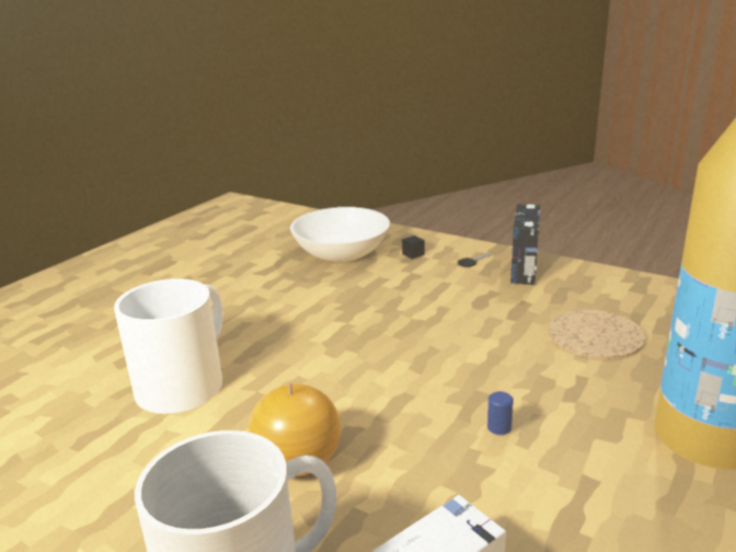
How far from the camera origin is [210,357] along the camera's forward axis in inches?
25.75

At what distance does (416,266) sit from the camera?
91.6cm

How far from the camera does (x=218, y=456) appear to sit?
442 mm

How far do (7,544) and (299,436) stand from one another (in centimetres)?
22.5

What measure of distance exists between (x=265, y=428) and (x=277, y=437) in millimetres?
12

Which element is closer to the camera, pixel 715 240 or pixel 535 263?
pixel 715 240

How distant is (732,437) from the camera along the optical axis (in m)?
0.533

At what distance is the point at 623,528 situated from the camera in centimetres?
49.7

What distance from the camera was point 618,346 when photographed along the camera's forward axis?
2.328 ft

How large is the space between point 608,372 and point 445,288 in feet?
0.792

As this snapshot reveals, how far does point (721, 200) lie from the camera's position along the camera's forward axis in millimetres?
473

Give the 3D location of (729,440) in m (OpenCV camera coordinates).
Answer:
(0.282, 0.129, 0.535)

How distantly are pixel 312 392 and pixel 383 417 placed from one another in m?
0.100

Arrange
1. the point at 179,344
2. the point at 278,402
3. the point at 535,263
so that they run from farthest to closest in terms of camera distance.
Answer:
the point at 535,263
the point at 179,344
the point at 278,402

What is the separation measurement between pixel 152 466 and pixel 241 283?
0.493m

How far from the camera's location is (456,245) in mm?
973

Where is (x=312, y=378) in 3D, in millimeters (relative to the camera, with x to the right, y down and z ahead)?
(-55, 102, 689)

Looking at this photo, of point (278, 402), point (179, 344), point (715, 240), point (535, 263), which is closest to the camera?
point (715, 240)

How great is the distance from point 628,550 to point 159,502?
31.7cm

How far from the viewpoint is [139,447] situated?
0.604m

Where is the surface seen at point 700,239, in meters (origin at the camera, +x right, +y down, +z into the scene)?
(0.241, -0.027, 0.497)

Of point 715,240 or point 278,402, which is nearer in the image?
point 715,240

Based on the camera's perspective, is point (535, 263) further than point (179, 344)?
Yes
